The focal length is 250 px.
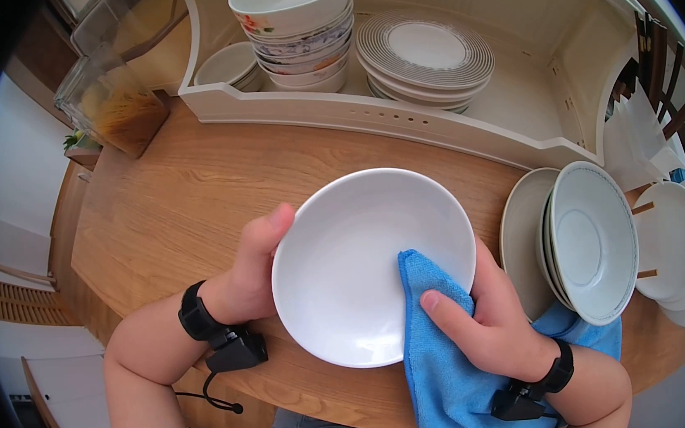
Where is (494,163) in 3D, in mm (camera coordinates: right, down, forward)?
(188, -66, 272)

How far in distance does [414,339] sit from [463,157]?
214 mm

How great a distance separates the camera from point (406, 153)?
284mm

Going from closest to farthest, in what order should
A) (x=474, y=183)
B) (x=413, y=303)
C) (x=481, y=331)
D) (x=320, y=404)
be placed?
(x=481, y=331) → (x=413, y=303) → (x=320, y=404) → (x=474, y=183)

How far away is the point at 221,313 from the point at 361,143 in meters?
0.234

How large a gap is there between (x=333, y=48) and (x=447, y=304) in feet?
0.835

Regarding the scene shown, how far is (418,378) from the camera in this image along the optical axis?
0.563ft

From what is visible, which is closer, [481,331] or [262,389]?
[481,331]

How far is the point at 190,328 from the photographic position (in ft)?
0.605

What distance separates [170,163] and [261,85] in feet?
0.595

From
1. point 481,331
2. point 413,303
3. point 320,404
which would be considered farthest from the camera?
point 320,404

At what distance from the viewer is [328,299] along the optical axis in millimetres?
163

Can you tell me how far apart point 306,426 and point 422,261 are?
0.443m

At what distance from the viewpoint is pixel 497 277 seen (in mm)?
164

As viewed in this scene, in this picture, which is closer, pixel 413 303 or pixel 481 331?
pixel 481 331

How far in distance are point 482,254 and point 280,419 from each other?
1.755ft

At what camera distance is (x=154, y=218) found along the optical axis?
29.7 cm

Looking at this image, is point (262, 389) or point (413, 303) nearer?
point (413, 303)

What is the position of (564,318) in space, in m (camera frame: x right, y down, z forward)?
(0.234, 0.107, 0.174)

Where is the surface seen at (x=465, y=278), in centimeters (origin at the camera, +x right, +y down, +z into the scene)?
(9.6, 4.9, 17.7)

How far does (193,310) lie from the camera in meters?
0.185

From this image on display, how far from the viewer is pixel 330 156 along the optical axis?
291 mm

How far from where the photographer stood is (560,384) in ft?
0.430
